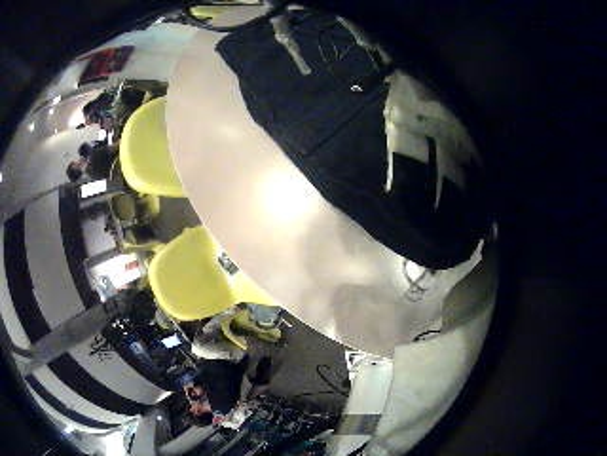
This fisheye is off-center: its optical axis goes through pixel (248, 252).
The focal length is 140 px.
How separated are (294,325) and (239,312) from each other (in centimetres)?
56.4

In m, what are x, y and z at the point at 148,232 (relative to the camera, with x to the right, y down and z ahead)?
(-2.365, -0.485, 2.984)

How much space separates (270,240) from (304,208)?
0.198 ft

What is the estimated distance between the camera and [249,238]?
202 mm

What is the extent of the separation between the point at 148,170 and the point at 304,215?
1.561 feet

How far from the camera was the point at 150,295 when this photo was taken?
3.113 m

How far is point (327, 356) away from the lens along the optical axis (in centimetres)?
110.9

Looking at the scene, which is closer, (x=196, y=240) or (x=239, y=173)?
(x=239, y=173)

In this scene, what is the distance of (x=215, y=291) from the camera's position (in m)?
0.775

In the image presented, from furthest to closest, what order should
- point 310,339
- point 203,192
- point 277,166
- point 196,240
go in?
point 310,339 → point 196,240 → point 203,192 → point 277,166

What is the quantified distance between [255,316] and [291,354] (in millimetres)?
728

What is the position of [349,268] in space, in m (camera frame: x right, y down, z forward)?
(0.108, 0.017, 0.129)

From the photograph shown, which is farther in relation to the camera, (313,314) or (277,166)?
(313,314)

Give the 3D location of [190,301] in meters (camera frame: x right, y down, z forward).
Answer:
(-0.295, 0.252, 0.689)

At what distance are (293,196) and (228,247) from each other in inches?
5.35

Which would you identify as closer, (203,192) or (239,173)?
(239,173)

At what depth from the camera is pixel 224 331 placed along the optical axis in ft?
3.919

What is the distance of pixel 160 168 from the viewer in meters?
0.361

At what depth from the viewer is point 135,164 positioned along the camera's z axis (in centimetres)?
32.8

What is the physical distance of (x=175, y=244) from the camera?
2.128 feet

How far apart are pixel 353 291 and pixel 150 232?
3.821 meters

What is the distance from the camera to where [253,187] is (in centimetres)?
16.7

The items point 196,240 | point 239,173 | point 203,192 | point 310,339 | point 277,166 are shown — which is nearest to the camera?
point 277,166
